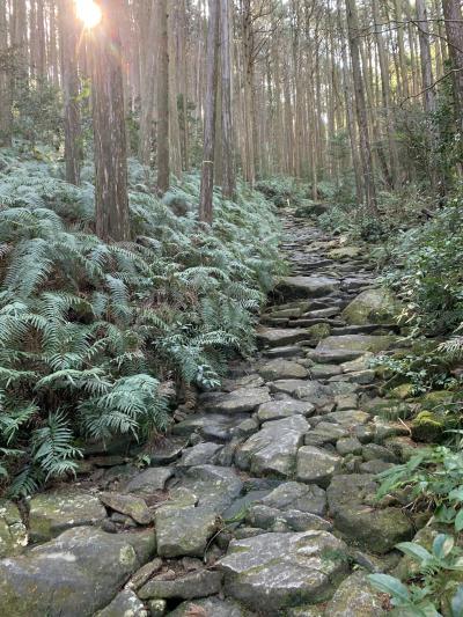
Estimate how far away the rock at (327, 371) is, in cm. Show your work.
Opposite edges: (309, 371), (341, 372)
Actual size ≈ 33.3 cm
Size in the image = √((341 − 309)² + (372 − 371)²) = 32 px
Focal length ≈ 490 px
Depth = focal length × actual size / size in the image = 490 × 33.3 / 32 = 509.9 cm
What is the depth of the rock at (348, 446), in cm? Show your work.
Opposite edges: (335, 446), (362, 446)
Actual size ≈ 18.6 cm
Size in the image = 362 − 335 = 27 px
Depth = focal length × actual size / size in the image = 490 × 18.6 / 27 = 337.6 cm
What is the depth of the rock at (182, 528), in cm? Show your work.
Opposite edges: (154, 528), (216, 528)
Actual size ≈ 35.0 cm
Size in the image = 216 − 154 = 62 px
Depth = focal length × actual size / size in the image = 490 × 35.0 / 62 = 276.6 cm
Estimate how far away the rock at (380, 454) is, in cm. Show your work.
Opposite edges: (362, 454), (397, 457)
Actual size ≈ 23.6 cm
Size in the image = √((397 − 362)² + (457 − 454)²) = 35 px
Depth = focal length × actual size / size in the image = 490 × 23.6 / 35 = 330.4 cm
